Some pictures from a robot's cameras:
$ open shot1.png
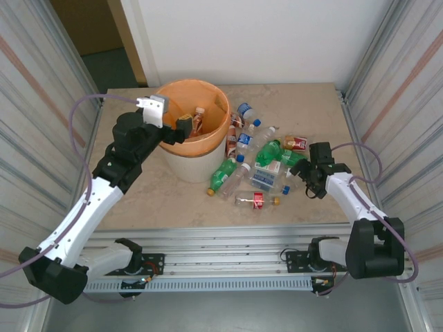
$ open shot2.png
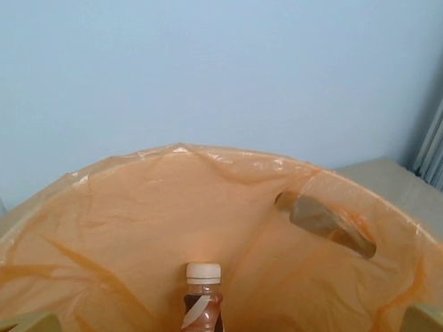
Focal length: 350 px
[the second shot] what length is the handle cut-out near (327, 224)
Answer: 8.4cm.
